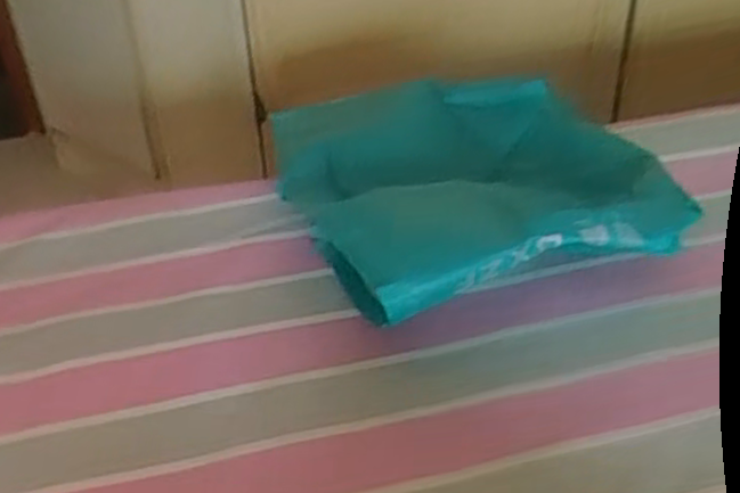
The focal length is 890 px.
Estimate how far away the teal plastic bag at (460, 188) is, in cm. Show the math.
Edge pixels: (315, 243), (654, 155)
Physical size ≈ 32.7 cm
Size in pixels = √((654 - 315)² + (243 - 155)²) = 350 px
Depth = focal length · physical size / size in pixels = 890 · 32.7 / 350 = 83.2 cm
